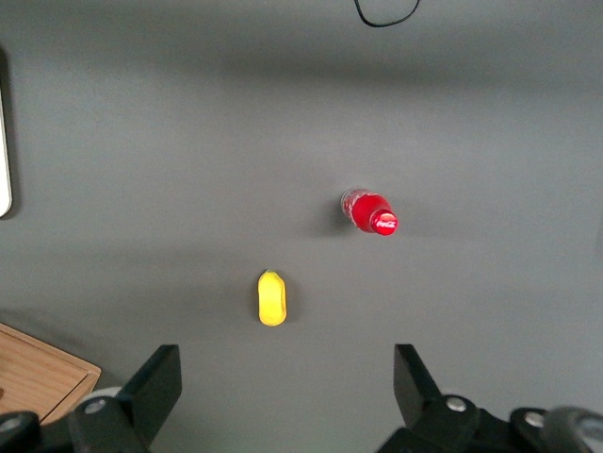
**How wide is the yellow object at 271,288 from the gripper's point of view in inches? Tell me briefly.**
Approximately 1.6 inches.

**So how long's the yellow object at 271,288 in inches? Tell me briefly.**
3.3 inches or so.

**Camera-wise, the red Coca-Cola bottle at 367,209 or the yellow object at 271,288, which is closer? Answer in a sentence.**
The red Coca-Cola bottle is closer to the camera.

